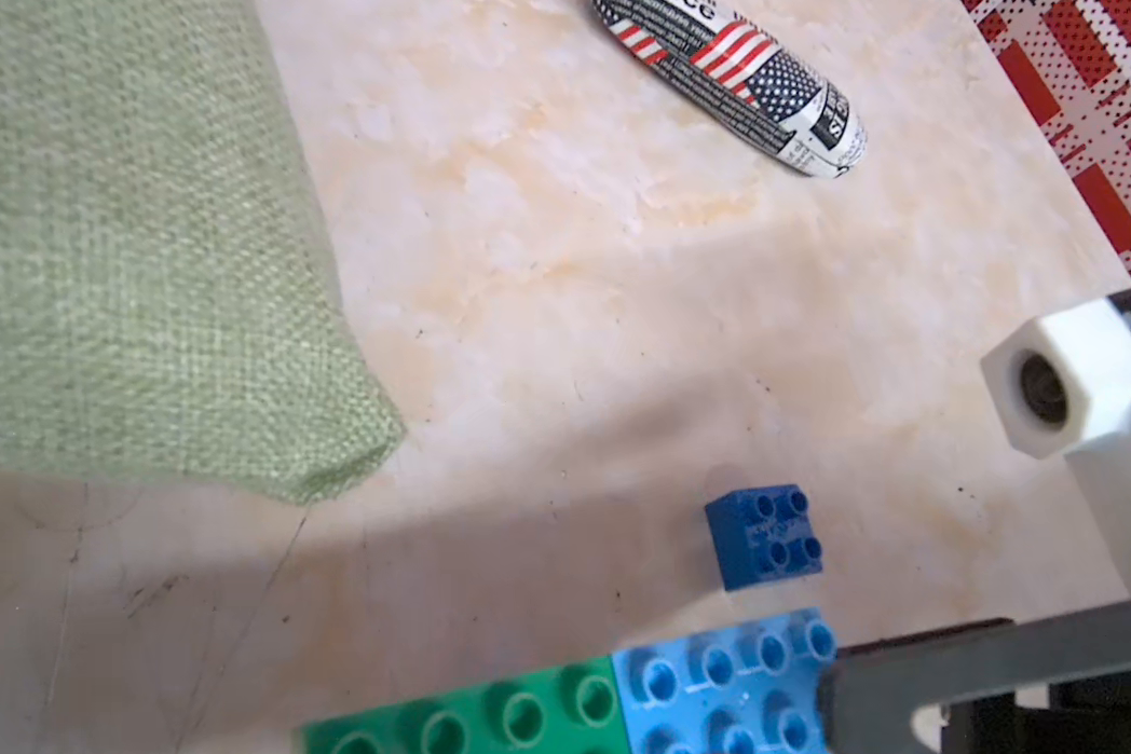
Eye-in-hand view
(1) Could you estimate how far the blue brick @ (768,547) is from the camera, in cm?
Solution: 25.3
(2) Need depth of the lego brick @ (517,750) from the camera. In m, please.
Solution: 0.136
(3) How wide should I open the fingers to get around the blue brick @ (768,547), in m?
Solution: 0.034
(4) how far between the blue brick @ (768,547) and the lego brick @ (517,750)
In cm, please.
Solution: 14.4
